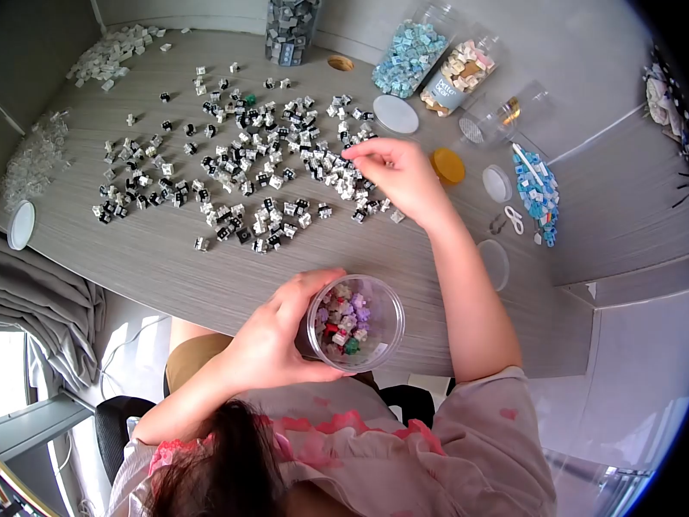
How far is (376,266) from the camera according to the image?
33.0cm

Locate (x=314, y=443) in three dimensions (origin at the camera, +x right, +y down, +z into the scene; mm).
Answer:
(-24, 188, 220)

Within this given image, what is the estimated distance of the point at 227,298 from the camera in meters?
0.271

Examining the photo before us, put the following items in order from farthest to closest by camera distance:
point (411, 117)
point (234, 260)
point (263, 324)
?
point (411, 117)
point (234, 260)
point (263, 324)

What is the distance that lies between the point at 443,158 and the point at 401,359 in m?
0.306

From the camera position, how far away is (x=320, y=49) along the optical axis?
366 millimetres

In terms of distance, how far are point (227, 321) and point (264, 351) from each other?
0.078m

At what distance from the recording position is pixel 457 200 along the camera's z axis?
0.397m

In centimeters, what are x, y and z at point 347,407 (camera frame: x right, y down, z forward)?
(1.0, 20.4, 32.4)

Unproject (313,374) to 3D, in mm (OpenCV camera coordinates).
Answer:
(-26, 107, 225)

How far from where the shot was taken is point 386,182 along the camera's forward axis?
0.893 feet

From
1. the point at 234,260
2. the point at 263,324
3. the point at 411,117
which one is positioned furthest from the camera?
the point at 411,117

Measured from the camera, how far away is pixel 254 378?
0.219 metres

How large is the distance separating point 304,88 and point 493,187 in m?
0.374

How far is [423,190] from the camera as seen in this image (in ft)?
0.860

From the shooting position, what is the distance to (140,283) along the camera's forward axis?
0.243 meters

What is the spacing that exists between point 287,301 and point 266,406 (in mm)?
177

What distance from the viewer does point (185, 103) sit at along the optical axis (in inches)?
11.56

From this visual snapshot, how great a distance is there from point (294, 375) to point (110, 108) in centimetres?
48.7

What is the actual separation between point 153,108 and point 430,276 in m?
0.482

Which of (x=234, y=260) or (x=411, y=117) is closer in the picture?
(x=234, y=260)

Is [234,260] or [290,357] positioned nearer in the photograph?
[290,357]
